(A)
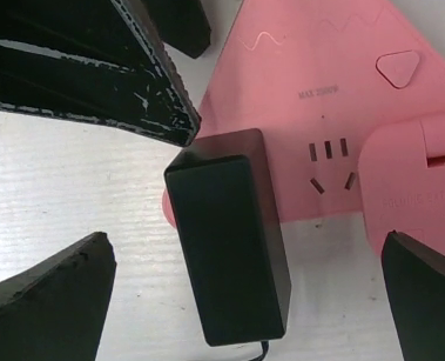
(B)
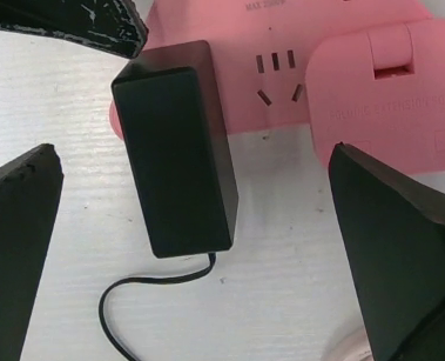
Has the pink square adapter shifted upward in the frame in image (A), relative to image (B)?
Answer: no
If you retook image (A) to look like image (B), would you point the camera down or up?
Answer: down
